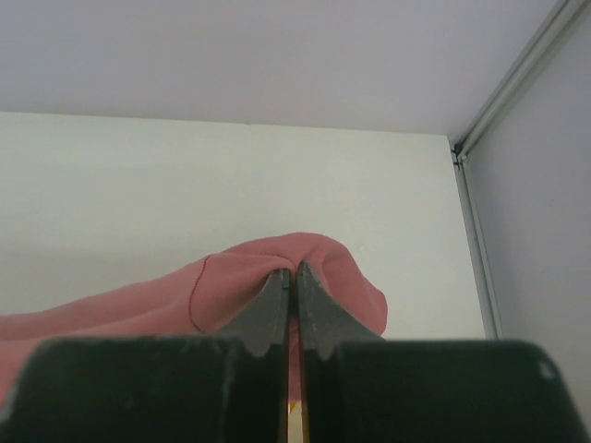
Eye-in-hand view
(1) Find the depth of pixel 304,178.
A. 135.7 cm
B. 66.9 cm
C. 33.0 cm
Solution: B.
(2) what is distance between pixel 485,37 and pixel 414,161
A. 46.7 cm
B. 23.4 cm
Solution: B.
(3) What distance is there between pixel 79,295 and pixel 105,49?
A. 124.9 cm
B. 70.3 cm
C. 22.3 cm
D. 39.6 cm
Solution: D.
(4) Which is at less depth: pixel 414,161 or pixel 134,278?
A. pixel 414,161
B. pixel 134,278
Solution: B.
